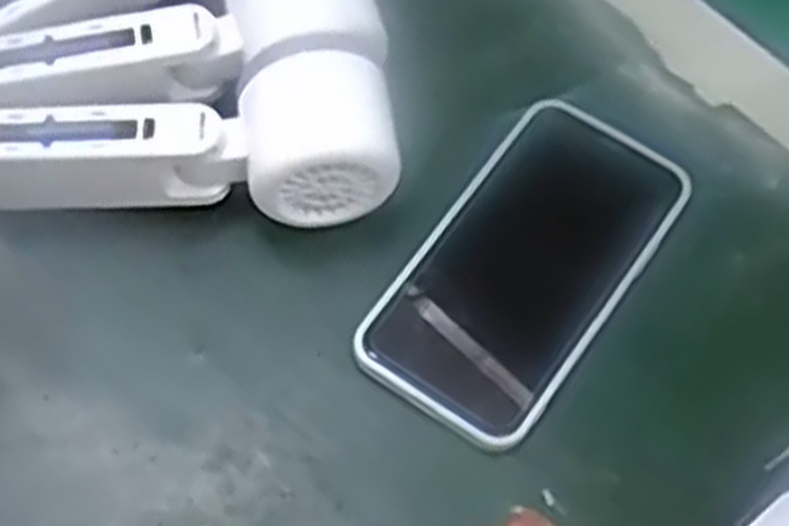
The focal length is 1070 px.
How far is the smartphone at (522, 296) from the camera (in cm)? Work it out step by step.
Edges: (616, 129), (420, 409)
True size across the view ≈ 13.4 cm
Size in pixels = sqrt((616 - 420)^2 + (409 - 129)^2) = 342 px
Depth = focal length * true size / size in pixels = 1070 * 13.4 / 342 = 41.9 cm
